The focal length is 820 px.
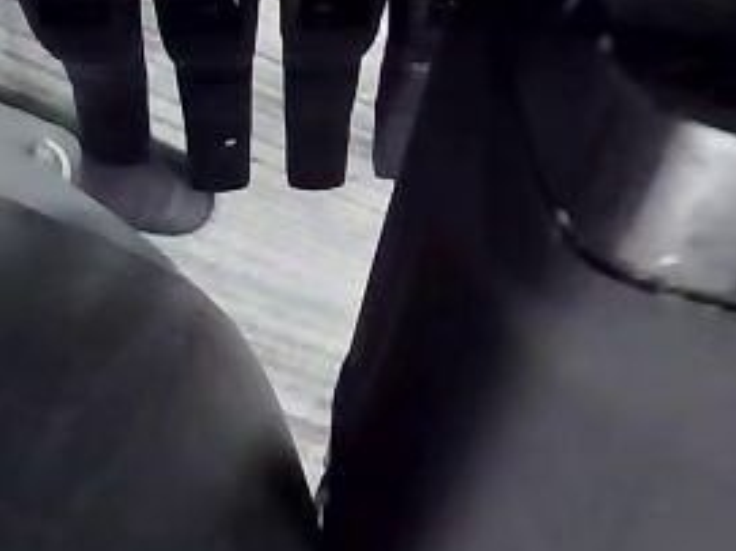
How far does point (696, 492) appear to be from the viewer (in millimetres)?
65

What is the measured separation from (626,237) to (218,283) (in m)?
0.606

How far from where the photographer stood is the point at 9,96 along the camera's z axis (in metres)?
0.583

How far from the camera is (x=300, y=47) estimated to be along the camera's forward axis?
5.14 inches

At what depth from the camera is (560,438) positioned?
0.061m

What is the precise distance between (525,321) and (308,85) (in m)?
0.098

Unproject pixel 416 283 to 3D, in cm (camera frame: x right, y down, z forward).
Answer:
(0.4, 0.1, 6.7)

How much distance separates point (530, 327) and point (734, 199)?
0.015 m

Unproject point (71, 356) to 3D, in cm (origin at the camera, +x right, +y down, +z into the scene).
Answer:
(-3.2, 0.9, 8.9)

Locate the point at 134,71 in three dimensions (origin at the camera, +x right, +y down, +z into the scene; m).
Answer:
(-0.041, -0.036, 0.142)

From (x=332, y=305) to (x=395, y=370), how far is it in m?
0.607

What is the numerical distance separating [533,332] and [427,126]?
0.019 m

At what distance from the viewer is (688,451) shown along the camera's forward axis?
0.203 ft

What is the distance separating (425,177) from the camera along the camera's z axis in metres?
0.065

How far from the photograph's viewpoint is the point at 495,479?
6.5cm

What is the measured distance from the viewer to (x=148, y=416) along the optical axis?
0.284 ft

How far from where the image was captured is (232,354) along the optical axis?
113mm

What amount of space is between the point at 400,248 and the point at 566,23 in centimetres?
2.5
